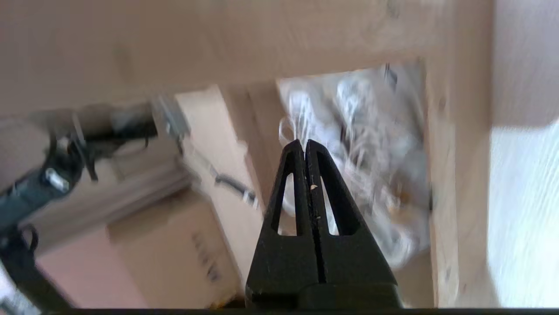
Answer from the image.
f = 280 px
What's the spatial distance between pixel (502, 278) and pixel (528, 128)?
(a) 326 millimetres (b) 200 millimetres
(b) 200 millimetres

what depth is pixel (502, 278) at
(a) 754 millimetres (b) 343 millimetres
(b) 343 millimetres

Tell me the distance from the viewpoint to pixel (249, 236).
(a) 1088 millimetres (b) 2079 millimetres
(a) 1088 millimetres

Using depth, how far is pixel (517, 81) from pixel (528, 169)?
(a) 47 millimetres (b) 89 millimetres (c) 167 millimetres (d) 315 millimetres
(b) 89 millimetres

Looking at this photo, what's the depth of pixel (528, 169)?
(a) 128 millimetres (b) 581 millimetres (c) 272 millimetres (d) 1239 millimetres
(c) 272 millimetres

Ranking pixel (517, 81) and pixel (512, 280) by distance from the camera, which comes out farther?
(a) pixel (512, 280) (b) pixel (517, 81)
(a) pixel (512, 280)

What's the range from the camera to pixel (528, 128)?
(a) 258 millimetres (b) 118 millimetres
(a) 258 millimetres

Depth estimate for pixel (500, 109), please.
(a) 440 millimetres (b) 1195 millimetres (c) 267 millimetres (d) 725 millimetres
(c) 267 millimetres

